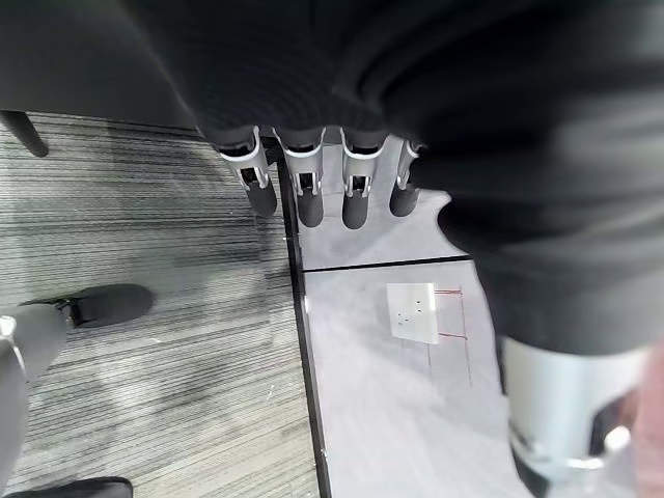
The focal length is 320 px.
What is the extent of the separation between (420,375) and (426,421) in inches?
2.59

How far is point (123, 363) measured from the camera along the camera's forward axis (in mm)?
563

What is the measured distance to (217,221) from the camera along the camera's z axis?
0.65m

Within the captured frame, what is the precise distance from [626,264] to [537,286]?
0.048 ft

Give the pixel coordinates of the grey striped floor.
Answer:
(146, 342)

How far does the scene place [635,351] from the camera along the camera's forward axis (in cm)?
6.5

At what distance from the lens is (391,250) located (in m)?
0.48

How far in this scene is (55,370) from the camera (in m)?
0.51

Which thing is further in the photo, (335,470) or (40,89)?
(335,470)

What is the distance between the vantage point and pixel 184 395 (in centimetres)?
61.5

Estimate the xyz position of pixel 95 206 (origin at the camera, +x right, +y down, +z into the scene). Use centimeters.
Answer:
(-40.5, -10.3, 54.4)

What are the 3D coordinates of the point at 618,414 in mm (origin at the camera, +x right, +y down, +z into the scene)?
(60, 31, 70)

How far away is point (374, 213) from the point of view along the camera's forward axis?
1.639 ft

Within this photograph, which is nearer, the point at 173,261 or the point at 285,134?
the point at 285,134

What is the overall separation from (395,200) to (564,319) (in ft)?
0.42

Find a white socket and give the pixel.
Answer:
[416, 311]

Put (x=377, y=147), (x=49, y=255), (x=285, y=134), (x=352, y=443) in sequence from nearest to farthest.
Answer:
(x=285, y=134) → (x=377, y=147) → (x=49, y=255) → (x=352, y=443)

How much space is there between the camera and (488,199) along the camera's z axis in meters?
0.07

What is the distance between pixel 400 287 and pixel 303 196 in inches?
12.37
